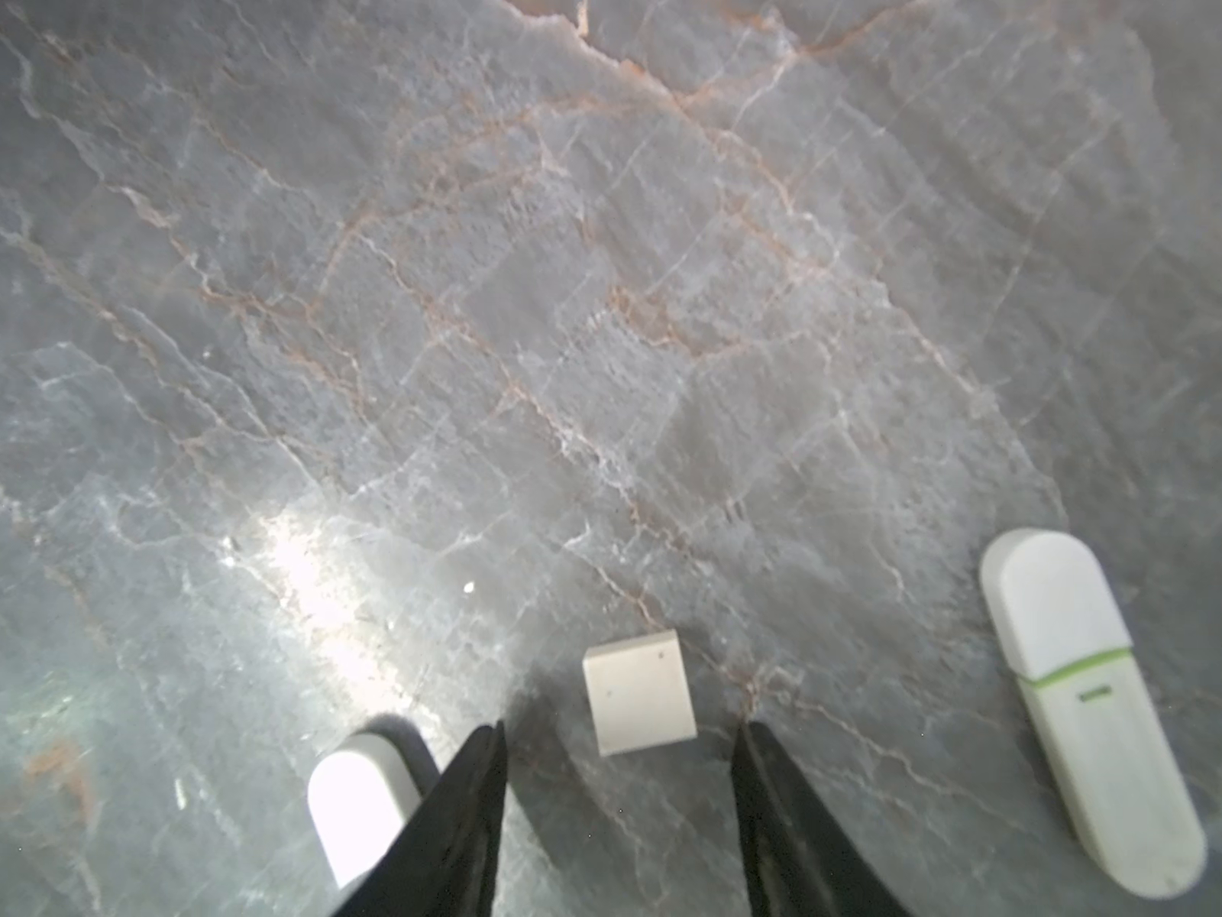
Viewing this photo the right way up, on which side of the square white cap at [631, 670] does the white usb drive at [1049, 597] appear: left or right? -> right
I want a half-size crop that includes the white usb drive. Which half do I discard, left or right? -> left
